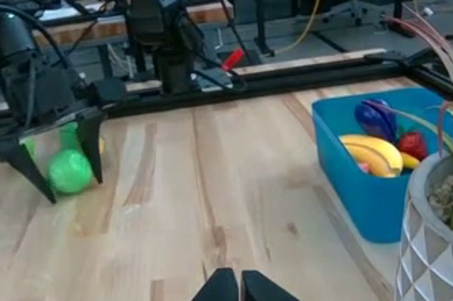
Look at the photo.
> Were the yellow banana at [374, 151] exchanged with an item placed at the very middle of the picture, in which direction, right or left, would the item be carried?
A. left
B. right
B.
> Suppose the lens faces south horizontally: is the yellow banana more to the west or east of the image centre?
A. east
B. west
B.
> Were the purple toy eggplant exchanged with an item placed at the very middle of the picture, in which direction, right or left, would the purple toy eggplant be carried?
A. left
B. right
A.
